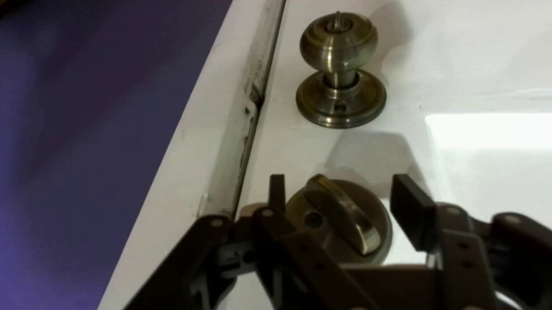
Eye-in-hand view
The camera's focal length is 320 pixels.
The estimated distance from the lock at (345, 214) to the round door knob at (341, 45) is 11 centimeters.
The estimated distance from point (189, 278) to point (63, 183) is 20 centimeters.
The estimated distance from point (280, 187) to point (371, 278) is 6 centimeters.
The estimated distance from point (517, 168) to point (99, 259) is 27 centimeters.
